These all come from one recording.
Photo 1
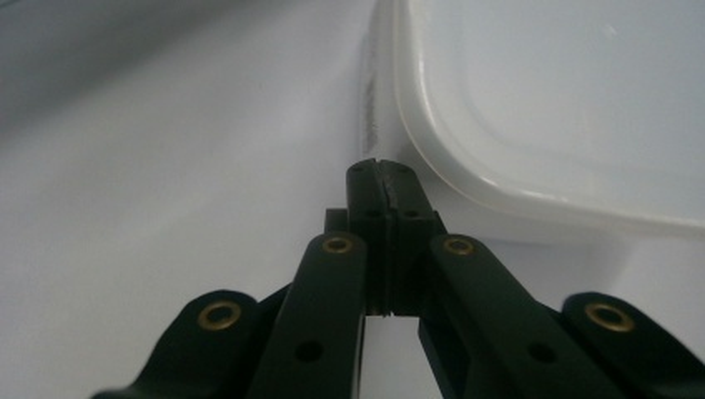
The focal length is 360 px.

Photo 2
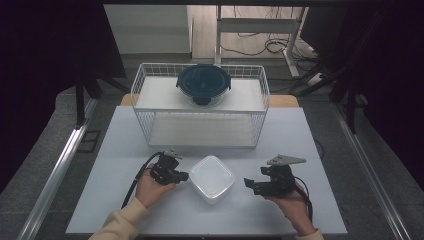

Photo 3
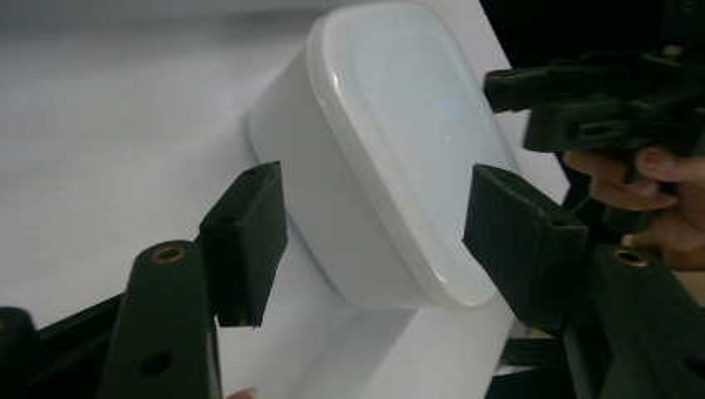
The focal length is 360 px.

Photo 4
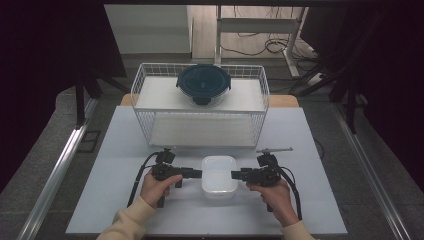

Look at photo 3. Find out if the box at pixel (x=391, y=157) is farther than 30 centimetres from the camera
No
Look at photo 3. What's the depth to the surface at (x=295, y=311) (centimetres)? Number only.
15.5
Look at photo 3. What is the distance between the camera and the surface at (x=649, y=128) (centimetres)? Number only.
16.3
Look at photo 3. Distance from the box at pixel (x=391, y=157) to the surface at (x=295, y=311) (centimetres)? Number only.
7.8
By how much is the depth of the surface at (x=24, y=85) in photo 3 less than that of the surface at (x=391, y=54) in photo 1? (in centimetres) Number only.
4.4
